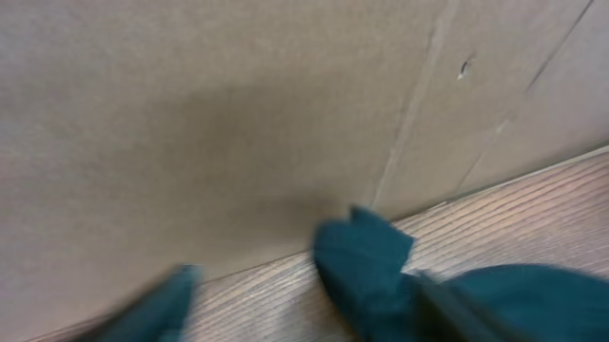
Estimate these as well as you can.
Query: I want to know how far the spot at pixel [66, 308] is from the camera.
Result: 29.9 cm.
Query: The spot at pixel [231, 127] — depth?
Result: 17.7 cm.
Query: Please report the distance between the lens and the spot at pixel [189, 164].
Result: 19.1 cm.
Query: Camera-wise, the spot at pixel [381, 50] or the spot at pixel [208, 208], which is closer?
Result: The spot at pixel [381, 50].
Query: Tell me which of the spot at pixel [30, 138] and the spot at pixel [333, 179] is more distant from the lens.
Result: The spot at pixel [333, 179].
